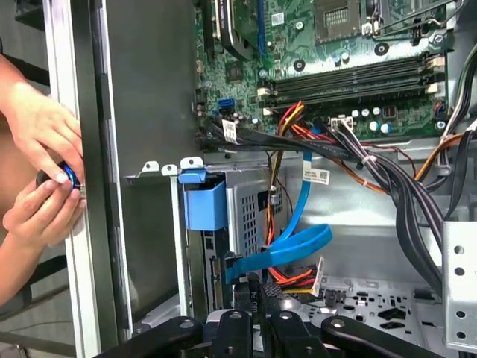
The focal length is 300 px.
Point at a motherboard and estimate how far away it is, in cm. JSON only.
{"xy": [361, 61], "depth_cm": 27.2}
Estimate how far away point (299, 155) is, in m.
0.313
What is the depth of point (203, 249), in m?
0.199
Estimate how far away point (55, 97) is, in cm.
48.2
